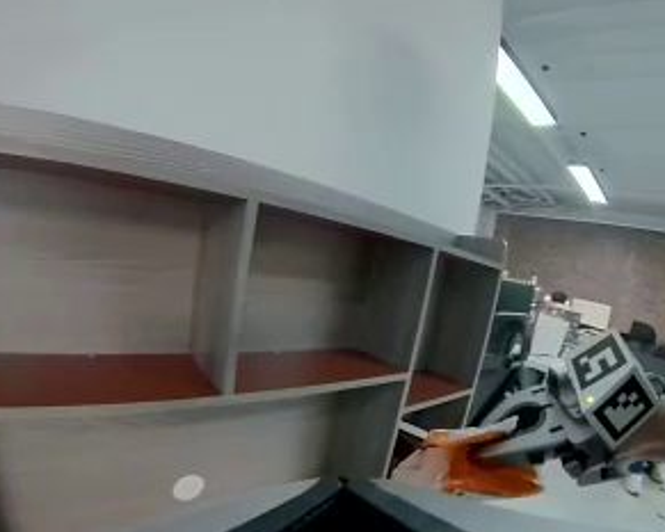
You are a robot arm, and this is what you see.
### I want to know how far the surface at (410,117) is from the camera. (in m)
0.648 m

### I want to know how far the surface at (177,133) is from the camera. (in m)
0.399 m

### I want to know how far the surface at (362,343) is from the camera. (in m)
0.623 m

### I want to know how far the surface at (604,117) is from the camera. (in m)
2.490 m

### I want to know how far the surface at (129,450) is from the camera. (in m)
0.396 m

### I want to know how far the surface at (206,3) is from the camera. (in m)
0.391 m

